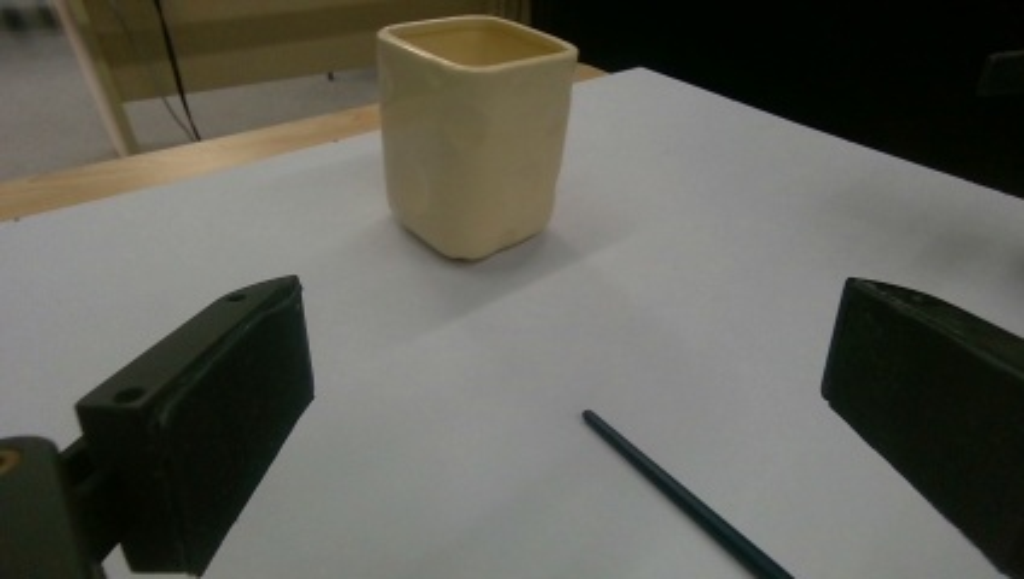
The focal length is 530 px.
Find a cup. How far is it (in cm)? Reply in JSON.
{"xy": [474, 71], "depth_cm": 22.9}
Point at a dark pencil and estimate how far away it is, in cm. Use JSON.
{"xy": [728, 534], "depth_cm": 18.8}
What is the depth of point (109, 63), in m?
1.217
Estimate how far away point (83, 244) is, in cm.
28.8
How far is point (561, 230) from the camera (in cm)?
34.1
